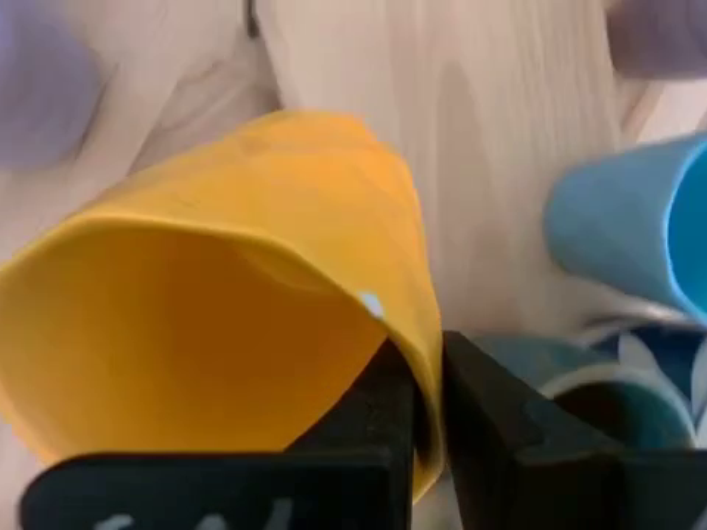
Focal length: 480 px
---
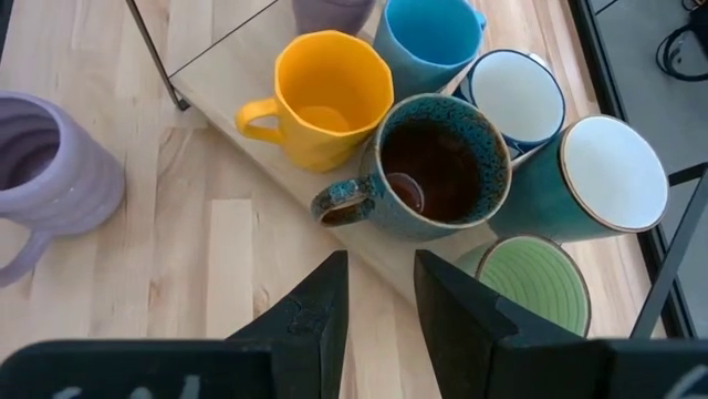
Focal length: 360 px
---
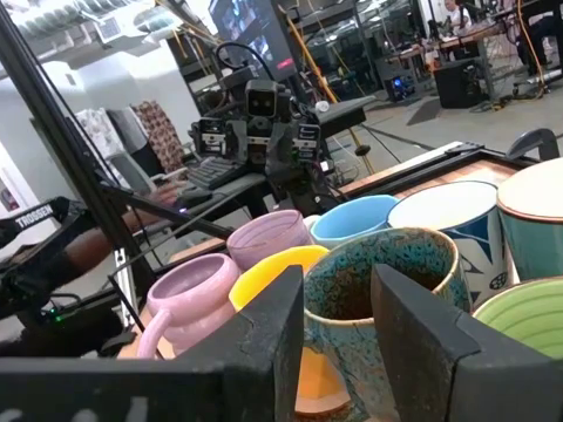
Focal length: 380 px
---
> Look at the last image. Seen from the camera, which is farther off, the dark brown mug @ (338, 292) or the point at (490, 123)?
I'd go with the point at (490, 123).
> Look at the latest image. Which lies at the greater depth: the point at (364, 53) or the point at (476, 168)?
My answer is the point at (364, 53).
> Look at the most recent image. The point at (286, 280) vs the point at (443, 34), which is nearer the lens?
Going with the point at (286, 280).
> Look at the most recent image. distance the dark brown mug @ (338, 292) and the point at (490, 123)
Looks like 3983 millimetres.
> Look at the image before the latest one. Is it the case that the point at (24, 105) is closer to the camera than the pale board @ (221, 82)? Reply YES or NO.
YES
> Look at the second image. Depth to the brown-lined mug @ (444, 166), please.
Depth: 312 millimetres.
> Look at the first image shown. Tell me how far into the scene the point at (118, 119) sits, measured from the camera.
Depth: 265 millimetres.
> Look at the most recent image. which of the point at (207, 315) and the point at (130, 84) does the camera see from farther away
The point at (130, 84) is further away.
